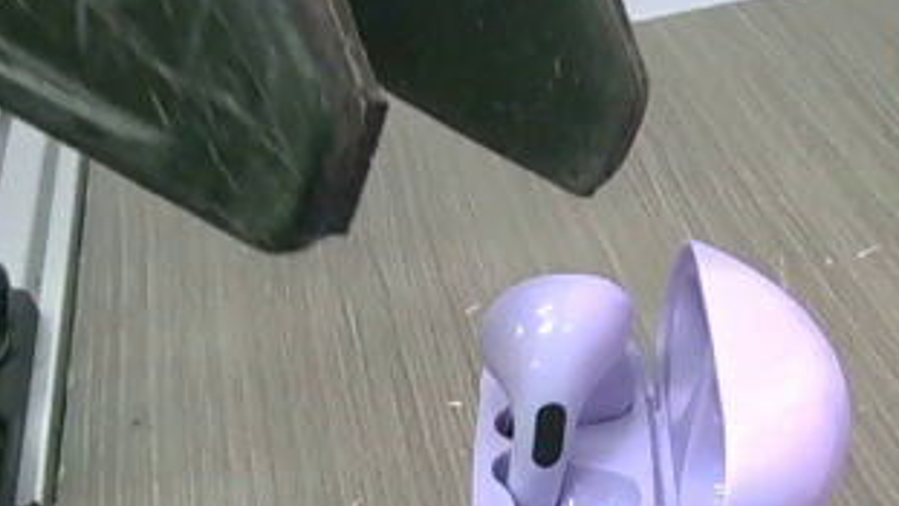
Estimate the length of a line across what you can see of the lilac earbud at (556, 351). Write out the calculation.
Actual span ~ 2.4 cm
Edge pixels: (554, 275), (562, 492)
Apparent span = sqrt((562 - 554)**2 + (492 - 275)**2) = 217 px
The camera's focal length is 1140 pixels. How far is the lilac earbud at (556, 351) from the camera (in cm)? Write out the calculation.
Distance from the camera = focal length * actual span / apparent span = 1140 * 2.4 / 217 = 12.6 cm
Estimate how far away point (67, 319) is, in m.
0.493
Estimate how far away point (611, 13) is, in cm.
11.0
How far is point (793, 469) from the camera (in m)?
0.108
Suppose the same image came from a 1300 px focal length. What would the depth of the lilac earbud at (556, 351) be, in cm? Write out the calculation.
Distance from the camera = focal length * actual span / apparent span = 1300 * 2.4 / 217 = 14.4 cm
